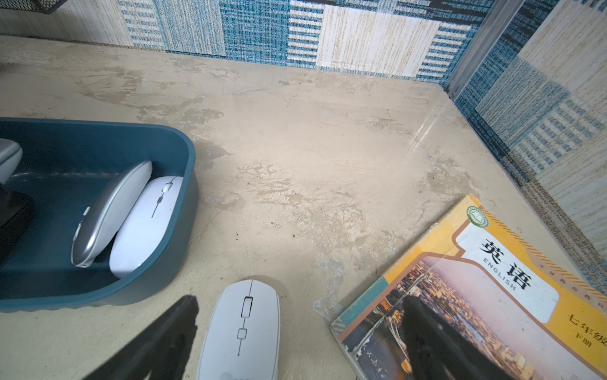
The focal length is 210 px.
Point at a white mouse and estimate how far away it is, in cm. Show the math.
Position in the image: (239, 354)
Opposite edges: (208, 328), (279, 333)
Apparent size = √((279 − 208)² + (333 − 328)²) = 71 px
Real size ≈ 5.6 cm
Distance from the camera = focal length × real size / apparent size = 210 × 5.6 / 71 = 16.6 cm
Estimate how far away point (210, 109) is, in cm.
36.3
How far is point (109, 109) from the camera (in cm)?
33.6
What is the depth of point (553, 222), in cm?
35.0
